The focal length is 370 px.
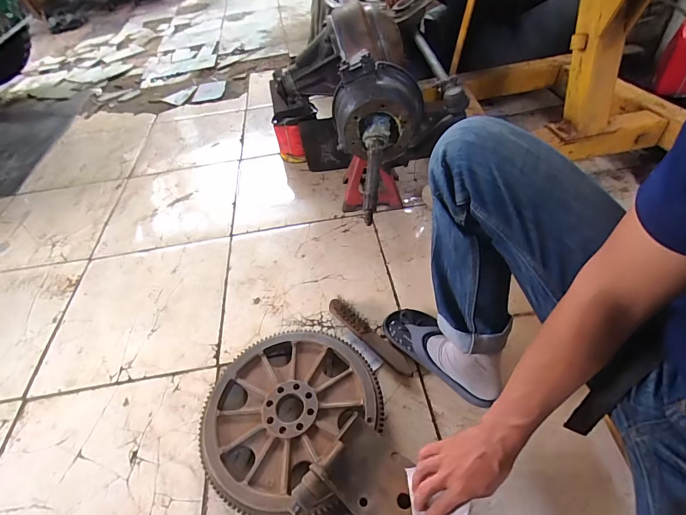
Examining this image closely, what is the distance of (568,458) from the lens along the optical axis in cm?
58.7

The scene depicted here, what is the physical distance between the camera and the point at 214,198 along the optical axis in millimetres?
1170

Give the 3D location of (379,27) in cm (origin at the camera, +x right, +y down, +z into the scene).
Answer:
(9.0, -57.4, 91.2)

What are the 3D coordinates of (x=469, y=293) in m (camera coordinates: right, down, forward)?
(0.185, 0.052, 0.535)

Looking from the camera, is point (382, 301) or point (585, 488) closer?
point (585, 488)

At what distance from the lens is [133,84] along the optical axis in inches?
73.40

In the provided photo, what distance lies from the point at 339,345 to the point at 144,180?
3.250 feet

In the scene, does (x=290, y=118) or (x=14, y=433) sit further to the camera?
(x=290, y=118)

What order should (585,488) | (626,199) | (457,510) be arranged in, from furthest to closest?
(626,199), (585,488), (457,510)

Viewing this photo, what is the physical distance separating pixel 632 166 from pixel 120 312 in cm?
144.2

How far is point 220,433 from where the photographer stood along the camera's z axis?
0.64 meters

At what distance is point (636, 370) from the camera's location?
1.236 ft

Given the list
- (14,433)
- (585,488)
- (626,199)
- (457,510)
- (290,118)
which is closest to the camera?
(457,510)

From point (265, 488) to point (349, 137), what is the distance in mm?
651

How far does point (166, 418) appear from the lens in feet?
2.31

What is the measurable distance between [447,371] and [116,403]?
0.65 m

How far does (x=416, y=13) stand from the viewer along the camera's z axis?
973mm

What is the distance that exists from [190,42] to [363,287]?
7.451 feet

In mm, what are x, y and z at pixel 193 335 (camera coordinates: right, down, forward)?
(-337, 176, 823)

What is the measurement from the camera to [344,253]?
3.153ft

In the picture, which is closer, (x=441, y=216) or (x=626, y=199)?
(x=441, y=216)

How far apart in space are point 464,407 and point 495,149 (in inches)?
18.39

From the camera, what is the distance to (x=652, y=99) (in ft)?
3.14
